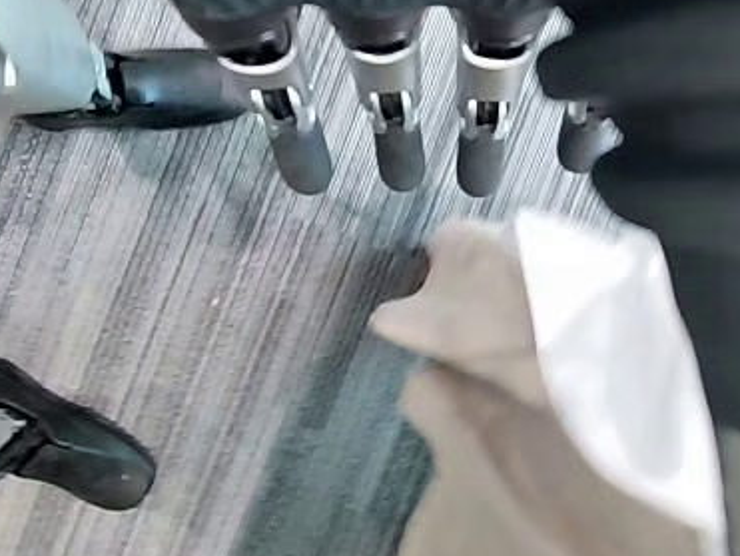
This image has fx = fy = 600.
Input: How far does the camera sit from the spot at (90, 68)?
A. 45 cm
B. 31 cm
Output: A
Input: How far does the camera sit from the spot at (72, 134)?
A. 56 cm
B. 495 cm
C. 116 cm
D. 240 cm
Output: A
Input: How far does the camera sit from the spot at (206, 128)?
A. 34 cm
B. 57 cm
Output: B
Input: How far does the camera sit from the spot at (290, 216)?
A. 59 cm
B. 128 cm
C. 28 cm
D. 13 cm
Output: A
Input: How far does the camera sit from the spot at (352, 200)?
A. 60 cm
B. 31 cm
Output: A
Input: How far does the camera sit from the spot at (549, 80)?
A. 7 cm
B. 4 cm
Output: A
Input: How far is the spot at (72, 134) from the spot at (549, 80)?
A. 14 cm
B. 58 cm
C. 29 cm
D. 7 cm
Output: B
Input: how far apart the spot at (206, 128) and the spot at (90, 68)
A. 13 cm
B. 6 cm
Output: A
